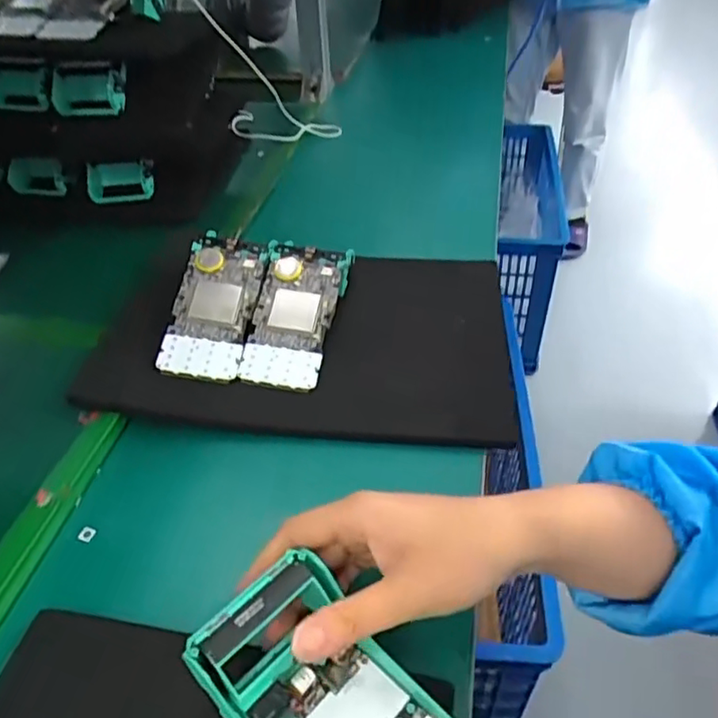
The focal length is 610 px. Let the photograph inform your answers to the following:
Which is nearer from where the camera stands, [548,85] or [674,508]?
[674,508]

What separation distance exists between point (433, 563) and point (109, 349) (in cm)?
34.7

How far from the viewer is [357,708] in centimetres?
31.3

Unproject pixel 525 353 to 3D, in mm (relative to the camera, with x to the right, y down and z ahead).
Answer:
(425, -15, 1564)

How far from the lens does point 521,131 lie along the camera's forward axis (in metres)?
1.757

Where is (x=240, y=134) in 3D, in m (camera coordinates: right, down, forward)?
(-0.165, -0.313, 0.854)

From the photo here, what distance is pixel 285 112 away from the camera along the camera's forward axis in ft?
2.782

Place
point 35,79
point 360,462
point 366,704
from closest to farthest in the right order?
point 366,704 < point 360,462 < point 35,79

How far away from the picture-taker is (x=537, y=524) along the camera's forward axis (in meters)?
0.315

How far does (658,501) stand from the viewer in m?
0.328

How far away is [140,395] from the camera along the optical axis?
47.4 cm

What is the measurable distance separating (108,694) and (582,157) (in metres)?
1.863

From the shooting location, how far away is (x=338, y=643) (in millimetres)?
293

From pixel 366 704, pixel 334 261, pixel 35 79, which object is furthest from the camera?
pixel 35 79

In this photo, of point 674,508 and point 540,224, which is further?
point 540,224

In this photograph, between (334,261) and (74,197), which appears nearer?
(334,261)

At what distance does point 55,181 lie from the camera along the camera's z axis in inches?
27.17

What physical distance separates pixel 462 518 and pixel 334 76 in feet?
3.025

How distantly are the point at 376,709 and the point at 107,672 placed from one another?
5.96 inches

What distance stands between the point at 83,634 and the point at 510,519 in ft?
0.830

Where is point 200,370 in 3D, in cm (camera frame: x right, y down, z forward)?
(-12.9, 0.9, 49.8)

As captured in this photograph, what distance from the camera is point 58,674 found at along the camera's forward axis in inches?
13.45

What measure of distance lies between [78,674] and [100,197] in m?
0.522
